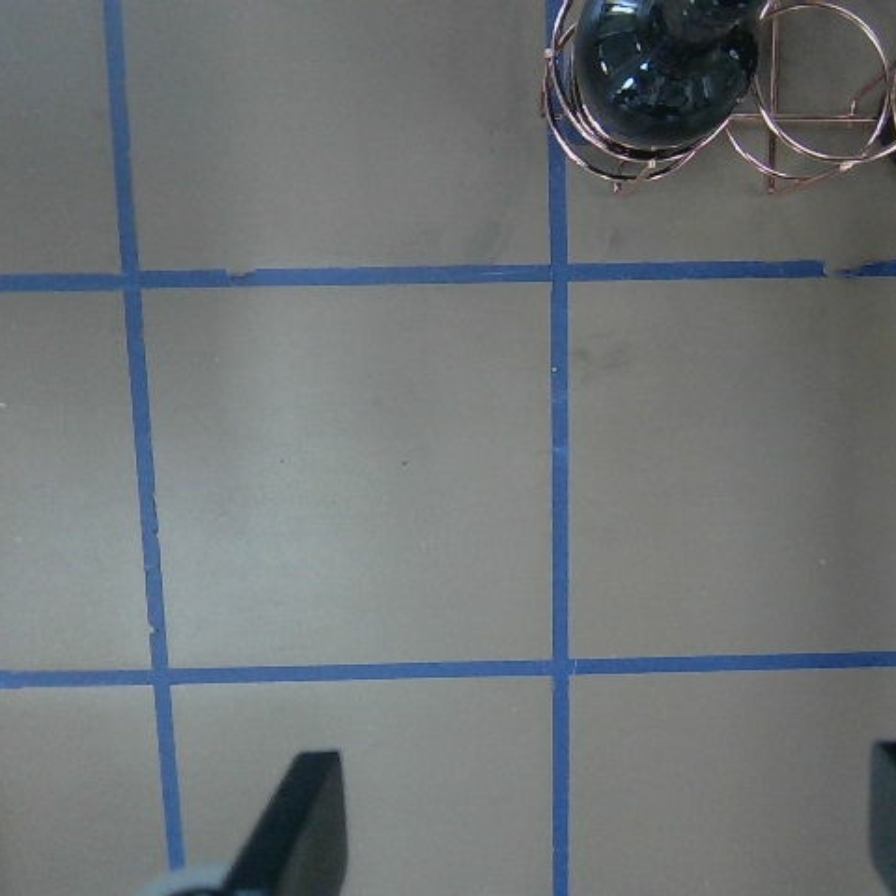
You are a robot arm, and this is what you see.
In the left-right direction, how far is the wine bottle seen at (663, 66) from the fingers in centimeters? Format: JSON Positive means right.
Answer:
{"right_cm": 3.3}
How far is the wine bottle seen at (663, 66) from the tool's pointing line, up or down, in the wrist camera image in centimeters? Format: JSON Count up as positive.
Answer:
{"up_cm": 18.0}
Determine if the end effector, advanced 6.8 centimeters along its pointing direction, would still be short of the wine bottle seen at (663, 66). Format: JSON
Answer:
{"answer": true}
